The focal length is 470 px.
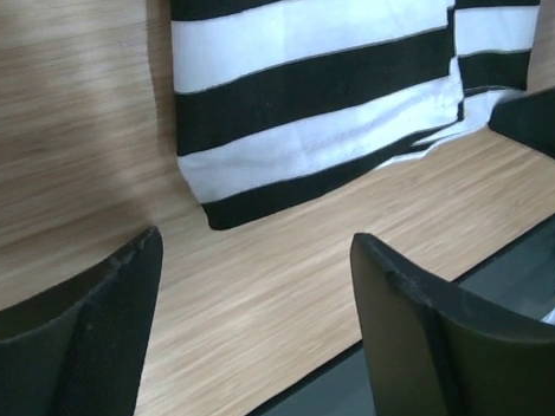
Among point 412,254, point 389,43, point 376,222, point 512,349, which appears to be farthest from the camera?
point 412,254

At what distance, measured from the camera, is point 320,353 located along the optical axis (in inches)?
9.25

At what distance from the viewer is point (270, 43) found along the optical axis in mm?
138

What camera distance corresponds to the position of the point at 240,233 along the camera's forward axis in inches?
6.78

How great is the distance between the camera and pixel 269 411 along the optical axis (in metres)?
0.227

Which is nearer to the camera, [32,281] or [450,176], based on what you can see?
[32,281]

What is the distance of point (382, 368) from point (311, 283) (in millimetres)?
95

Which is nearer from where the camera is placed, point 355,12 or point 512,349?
point 512,349

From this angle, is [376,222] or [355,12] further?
[376,222]

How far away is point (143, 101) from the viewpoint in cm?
13.0

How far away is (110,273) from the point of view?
0.337 ft

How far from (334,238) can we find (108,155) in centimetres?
10.7

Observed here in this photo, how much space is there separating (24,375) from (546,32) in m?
0.269

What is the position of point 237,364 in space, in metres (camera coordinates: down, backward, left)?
(0.067, -0.202, 0.017)

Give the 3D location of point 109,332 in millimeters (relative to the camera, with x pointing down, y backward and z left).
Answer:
(26, -97, 35)

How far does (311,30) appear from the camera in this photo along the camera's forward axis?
0.144m

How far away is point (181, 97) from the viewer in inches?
5.16

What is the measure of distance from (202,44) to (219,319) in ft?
0.350

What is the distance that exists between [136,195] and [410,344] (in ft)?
0.294

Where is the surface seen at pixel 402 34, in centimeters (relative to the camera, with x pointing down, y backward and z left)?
(-6.2, -16.2, -4.5)

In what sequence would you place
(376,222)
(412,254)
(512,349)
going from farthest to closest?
(412,254) > (376,222) > (512,349)

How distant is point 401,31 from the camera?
0.530ft

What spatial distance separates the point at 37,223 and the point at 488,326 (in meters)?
0.114
